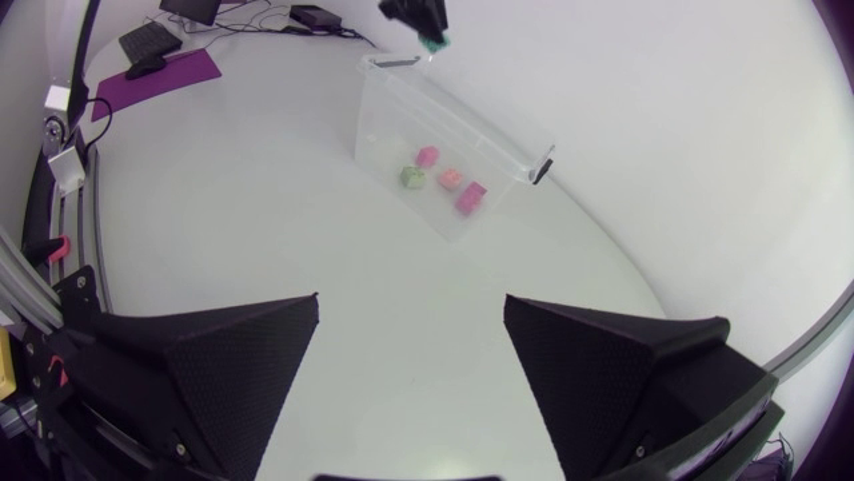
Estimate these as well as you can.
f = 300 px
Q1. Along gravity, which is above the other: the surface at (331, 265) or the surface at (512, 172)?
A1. The surface at (512, 172)

